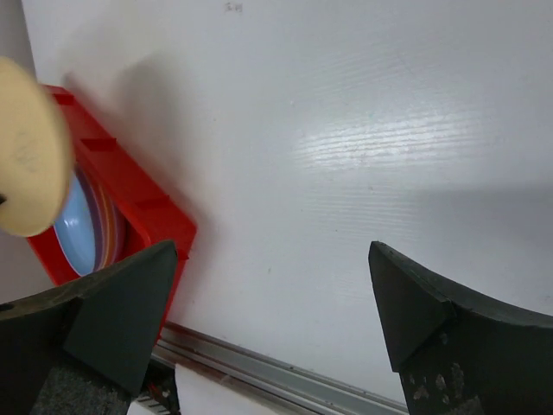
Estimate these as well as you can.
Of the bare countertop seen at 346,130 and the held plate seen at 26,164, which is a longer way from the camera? The held plate, I'd say.
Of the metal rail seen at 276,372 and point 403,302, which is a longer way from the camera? The metal rail seen at 276,372, I'd say.
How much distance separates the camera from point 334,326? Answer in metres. Looks like 0.330 m.
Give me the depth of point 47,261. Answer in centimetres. 59.9 cm, roughly.
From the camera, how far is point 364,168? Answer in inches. Point 364,168 sits about 11.2 in away.
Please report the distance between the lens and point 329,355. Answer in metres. That's 0.341 m.
